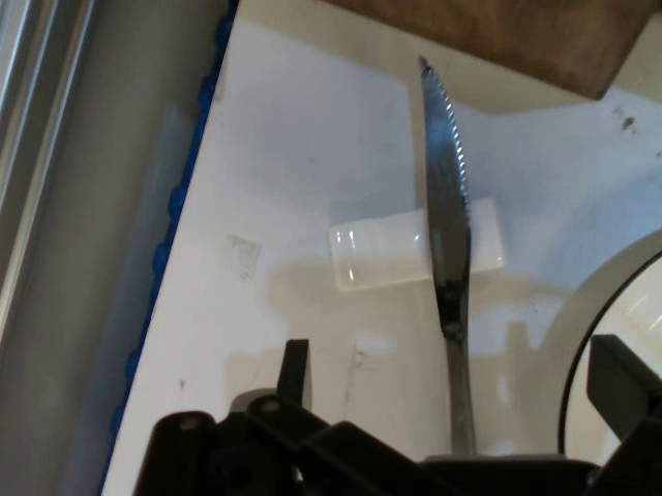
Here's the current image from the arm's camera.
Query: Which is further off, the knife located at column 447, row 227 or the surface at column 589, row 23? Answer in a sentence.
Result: Depth comparison of the knife located at column 447, row 227 and the surface at column 589, row 23: the farther is the knife located at column 447, row 227.
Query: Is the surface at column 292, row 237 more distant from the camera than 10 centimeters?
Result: yes
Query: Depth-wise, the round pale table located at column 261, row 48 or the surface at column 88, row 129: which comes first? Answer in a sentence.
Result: I don't see any round pale table in this image.
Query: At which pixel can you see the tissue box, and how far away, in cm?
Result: This photo doesn't show any tissue box.
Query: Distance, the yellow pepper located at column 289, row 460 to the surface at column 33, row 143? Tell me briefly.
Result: I don't see a yellow pepper.
